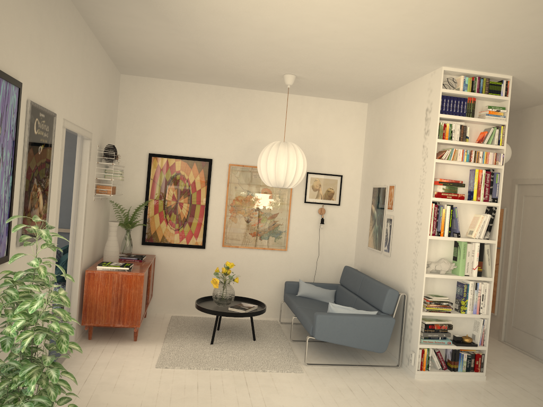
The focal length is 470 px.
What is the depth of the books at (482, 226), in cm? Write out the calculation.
Edge pixels: (488, 214), (478, 238)
True size: about 25.3 cm
Size in the image = sqrt((488 - 478)^2 + (238 - 214)^2) = 26 px
Depth = focal length * true size / size in the image = 470 * 25.3 / 26 = 457.3 cm
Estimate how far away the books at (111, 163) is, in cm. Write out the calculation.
Edge pixels: (100, 163), (119, 162)
True size: about 20.6 cm
Size in the image = sqrt((119 - 100)^2 + (163 - 162)^2) = 19 px
Depth = focal length * true size / size in the image = 470 * 20.6 / 19 = 509.6 cm
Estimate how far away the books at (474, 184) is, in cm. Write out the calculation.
Edge pixels: (475, 169), (472, 200)
True size: about 29.8 cm
Size in the image = sqrt((475 - 472)^2 + (200 - 169)^2) = 31 px
Depth = focal length * true size / size in the image = 470 * 29.8 / 31 = 451.8 cm
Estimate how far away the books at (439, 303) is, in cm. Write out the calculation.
Edge pixels: (423, 302), (453, 303)
True size: about 28.4 cm
Size in the image = sqrt((453 - 423)^2 + (303 - 302)^2) = 30 px
Depth = focal length * true size / size in the image = 470 * 28.4 / 30 = 444.9 cm
